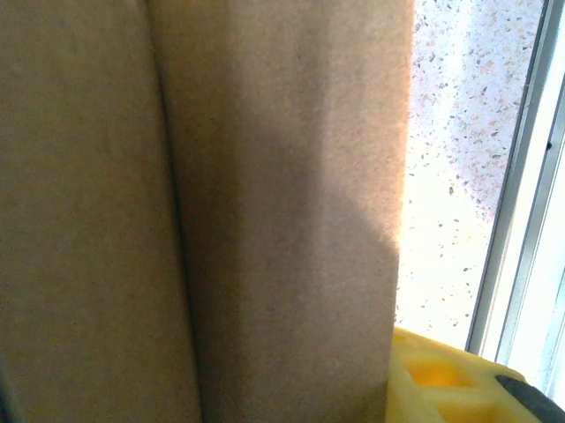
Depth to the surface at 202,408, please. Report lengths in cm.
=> 6.6
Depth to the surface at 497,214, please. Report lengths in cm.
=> 21.5
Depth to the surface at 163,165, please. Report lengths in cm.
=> 5.3
